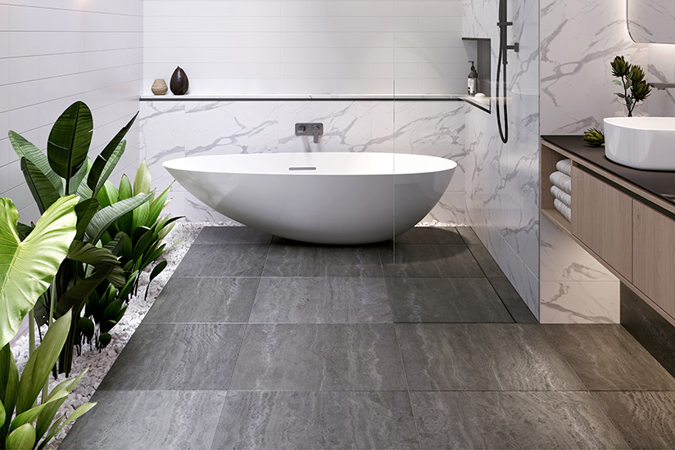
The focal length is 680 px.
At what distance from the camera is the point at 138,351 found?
3.26 m

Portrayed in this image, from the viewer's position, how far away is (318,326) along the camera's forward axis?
3.58 meters

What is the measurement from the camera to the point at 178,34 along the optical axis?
232 inches

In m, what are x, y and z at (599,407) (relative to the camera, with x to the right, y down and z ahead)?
(1.04, 0.72, 2.68)

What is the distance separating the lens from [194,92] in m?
5.98

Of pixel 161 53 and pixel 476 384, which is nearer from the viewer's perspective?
pixel 476 384

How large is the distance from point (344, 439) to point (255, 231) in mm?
3245

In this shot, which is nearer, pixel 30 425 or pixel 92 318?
pixel 30 425

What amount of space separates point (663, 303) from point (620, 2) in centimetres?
177

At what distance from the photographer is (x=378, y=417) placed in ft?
8.61

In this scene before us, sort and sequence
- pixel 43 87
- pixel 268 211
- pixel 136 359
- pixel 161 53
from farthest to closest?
1. pixel 161 53
2. pixel 268 211
3. pixel 43 87
4. pixel 136 359

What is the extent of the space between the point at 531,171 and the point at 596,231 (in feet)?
2.89

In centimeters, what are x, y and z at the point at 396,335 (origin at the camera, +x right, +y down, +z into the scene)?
(30, 56, 345)

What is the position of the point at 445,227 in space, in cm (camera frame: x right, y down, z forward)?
(59, 1, 369)

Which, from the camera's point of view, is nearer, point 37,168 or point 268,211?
point 37,168

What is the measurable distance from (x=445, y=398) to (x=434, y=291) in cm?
102

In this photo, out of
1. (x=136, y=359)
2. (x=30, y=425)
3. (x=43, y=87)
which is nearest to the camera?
(x=30, y=425)

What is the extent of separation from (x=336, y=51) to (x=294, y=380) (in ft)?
12.2

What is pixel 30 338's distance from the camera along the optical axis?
2.40 m

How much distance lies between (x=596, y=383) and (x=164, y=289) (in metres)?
2.53

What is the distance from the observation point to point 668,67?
3227mm

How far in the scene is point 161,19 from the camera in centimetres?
589

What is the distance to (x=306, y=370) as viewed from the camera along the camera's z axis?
3047mm
